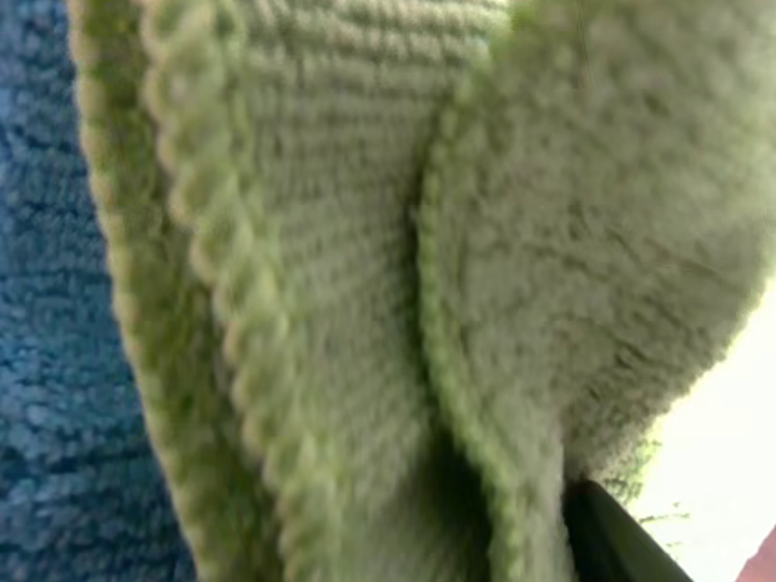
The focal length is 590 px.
Question: left or right to line up w/ the blue cloth at (44, 445)?
Answer: left

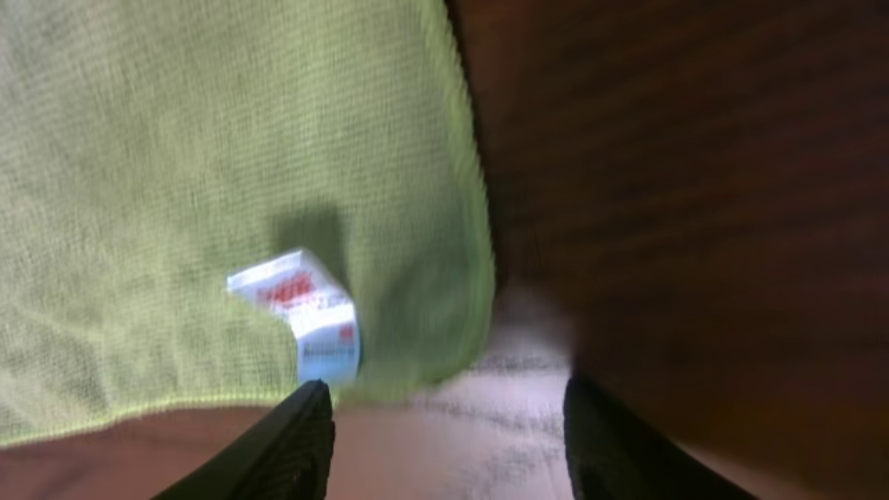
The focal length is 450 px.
Question: left or right to line up w/ the cloth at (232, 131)?
Answer: left

